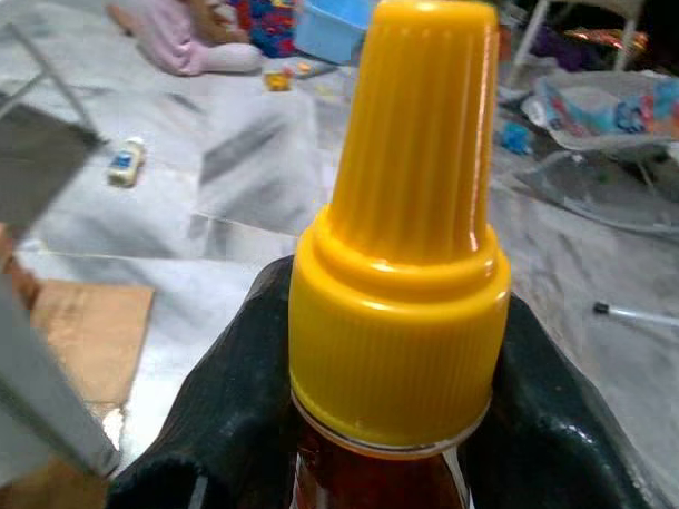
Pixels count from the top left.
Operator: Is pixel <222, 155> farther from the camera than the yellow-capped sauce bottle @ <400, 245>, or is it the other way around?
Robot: pixel <222, 155>
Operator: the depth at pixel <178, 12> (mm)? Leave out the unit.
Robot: 1205
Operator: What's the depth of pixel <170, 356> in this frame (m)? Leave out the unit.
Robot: 0.845
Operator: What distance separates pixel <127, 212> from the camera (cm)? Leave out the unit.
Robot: 99.7
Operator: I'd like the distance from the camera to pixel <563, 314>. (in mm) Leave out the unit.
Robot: 1143
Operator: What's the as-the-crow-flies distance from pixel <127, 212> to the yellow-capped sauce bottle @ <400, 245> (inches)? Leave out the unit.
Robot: 41.8
